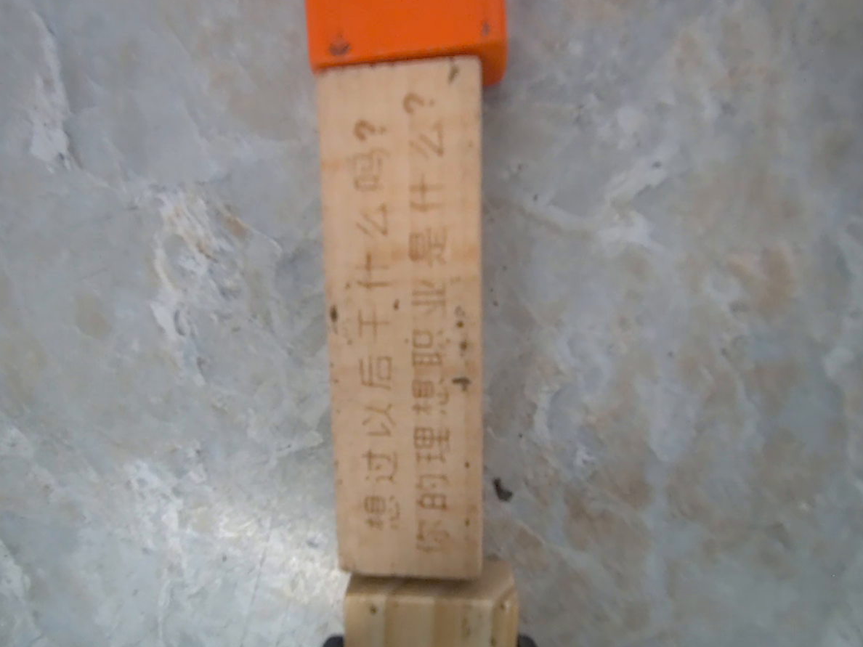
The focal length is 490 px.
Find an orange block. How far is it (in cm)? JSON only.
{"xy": [402, 2], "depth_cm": 7.1}
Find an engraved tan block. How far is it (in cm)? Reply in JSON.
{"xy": [405, 313], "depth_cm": 7.7}
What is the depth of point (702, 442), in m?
0.089
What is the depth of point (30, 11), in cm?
9.2
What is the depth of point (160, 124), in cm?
9.2
